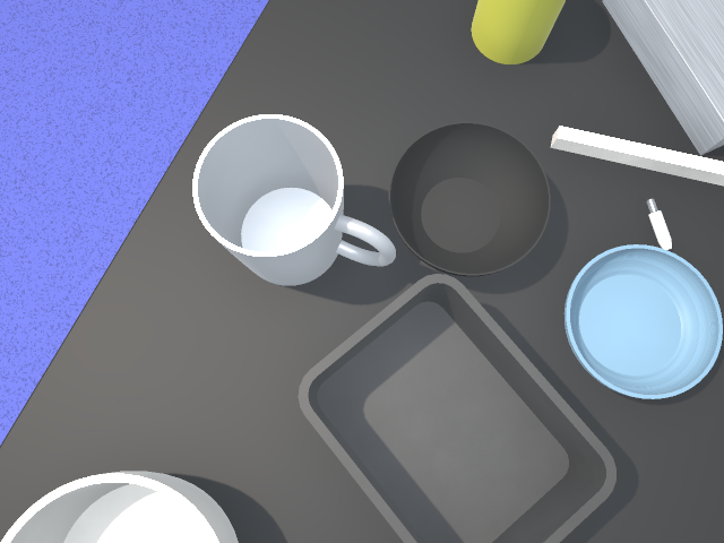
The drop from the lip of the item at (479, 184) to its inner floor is 4.1 centimeters.
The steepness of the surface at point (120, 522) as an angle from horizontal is 0°.
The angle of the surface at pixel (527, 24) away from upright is 0°.
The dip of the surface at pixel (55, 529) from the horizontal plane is 81°.
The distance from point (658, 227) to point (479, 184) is 13.7 centimeters.
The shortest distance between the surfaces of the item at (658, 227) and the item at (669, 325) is 1.9 centimeters.
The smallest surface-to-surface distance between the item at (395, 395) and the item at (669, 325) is 3.7 centimeters.
